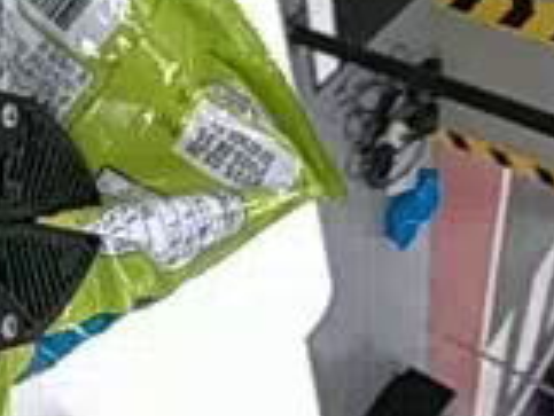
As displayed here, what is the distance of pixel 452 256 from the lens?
403.0 centimetres

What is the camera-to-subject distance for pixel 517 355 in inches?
281.67

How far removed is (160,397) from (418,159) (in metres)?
2.248

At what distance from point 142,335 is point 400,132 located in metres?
2.072

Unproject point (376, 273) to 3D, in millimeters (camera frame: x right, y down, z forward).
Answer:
(431, 280, 3160)

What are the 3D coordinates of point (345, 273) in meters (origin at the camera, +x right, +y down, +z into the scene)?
(0.273, 0.255, 2.884)

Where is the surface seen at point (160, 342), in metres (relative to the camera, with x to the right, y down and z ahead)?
(-0.101, 0.118, 0.662)

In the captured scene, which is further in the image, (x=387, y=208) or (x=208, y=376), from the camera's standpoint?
(x=387, y=208)

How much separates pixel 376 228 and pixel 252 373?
216.4cm

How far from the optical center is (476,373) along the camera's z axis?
19.211 feet

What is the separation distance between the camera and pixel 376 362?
3649 millimetres

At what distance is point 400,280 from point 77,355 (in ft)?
9.690

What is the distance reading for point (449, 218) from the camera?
12.241 feet

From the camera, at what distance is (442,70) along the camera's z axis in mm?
2720

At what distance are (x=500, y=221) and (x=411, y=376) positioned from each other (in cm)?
128.5

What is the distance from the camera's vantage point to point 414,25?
2.500 meters

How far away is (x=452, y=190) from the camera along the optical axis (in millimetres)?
3575

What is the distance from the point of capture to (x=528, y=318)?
670.9 centimetres

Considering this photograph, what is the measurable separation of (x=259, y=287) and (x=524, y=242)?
4946 millimetres
